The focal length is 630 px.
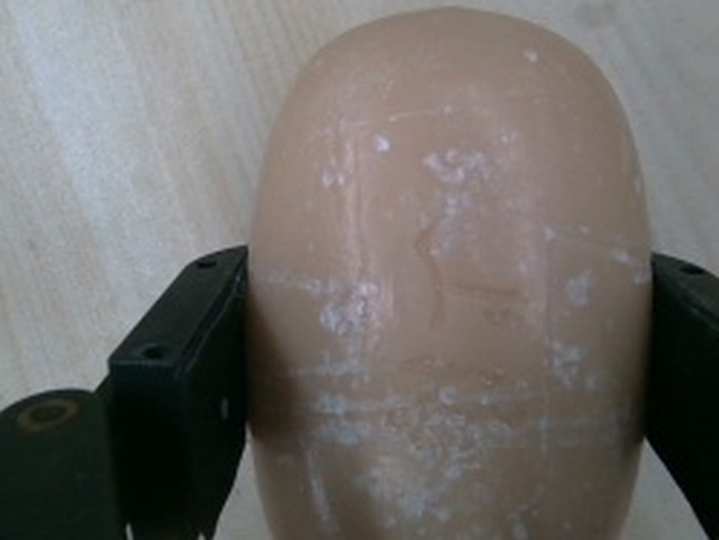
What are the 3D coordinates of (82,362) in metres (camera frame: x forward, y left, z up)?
(0.124, 0.054, -0.018)

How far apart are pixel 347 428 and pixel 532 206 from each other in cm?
3.3

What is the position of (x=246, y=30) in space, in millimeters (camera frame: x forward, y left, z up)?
(121, 22, 47)

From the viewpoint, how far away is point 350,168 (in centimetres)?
7.2

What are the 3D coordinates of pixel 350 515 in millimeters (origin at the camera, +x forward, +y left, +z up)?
(74, 1, -28)

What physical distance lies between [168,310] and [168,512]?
0.023m

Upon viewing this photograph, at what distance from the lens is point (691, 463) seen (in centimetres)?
7.6

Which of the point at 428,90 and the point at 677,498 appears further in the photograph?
the point at 677,498

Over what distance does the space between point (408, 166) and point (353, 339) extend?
0.021 metres

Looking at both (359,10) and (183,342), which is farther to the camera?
(359,10)

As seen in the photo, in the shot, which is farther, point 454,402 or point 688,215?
point 688,215

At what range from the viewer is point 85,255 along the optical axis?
0.123 metres

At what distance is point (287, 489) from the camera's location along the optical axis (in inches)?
3.13

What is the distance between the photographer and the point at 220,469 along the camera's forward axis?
3.03 inches

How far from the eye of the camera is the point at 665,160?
12.3cm

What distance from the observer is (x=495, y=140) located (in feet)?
0.230

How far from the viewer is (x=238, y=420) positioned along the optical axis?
82 mm

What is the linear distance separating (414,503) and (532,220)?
34 millimetres

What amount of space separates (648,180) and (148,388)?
103 mm

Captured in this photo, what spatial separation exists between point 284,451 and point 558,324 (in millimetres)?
37

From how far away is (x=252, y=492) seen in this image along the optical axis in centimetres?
12.3
